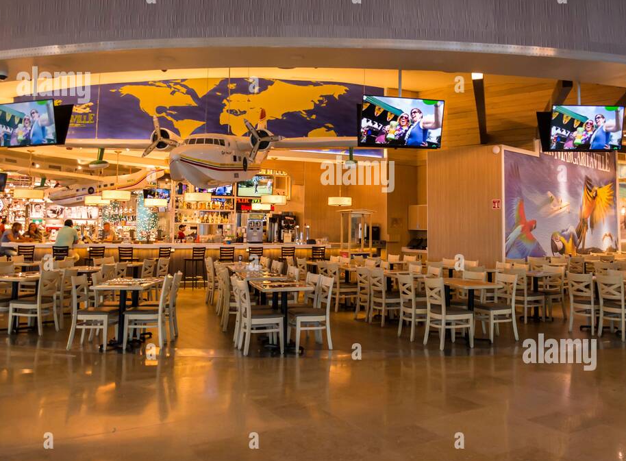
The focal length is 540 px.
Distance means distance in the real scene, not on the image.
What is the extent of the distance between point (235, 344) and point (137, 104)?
768 centimetres

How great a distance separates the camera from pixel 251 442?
11.3 ft

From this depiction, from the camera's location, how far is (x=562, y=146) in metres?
6.62

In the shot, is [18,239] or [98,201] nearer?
[18,239]

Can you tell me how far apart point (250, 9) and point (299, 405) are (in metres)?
4.00

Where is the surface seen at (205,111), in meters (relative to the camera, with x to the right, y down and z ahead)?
(-2.50, -2.78, 12.81)

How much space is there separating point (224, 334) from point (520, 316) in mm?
4615

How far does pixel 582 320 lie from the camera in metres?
7.98

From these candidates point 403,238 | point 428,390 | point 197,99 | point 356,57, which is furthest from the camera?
point 403,238

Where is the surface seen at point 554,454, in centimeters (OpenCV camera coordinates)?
(143, 133, 317)

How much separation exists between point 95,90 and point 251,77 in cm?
331

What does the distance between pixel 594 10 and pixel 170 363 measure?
5975 millimetres

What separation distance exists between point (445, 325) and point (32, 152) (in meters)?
16.3

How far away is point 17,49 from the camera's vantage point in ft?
20.5

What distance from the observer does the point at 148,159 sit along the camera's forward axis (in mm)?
18999

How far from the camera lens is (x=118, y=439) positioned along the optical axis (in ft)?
11.8

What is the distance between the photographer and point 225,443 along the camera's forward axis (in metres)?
3.48

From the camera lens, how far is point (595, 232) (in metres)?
15.0

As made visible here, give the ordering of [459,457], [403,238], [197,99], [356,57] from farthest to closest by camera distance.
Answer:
[403,238] > [197,99] > [356,57] > [459,457]

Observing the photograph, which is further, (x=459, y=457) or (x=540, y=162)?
(x=540, y=162)

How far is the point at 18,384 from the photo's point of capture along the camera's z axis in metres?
4.94

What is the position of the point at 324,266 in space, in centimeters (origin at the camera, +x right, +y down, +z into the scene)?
(22, 61, 934)

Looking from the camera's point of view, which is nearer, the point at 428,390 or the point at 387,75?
the point at 428,390
